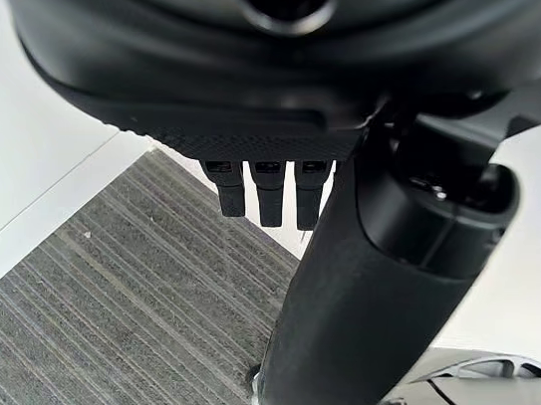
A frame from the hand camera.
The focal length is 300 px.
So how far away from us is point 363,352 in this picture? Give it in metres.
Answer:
0.068 metres.
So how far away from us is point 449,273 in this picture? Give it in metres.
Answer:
0.054 metres.
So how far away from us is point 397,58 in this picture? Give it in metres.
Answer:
0.047 metres.
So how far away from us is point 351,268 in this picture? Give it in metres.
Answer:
0.060 metres.
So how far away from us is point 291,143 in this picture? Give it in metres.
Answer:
0.077 metres.
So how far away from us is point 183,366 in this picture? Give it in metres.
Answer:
0.514 metres.
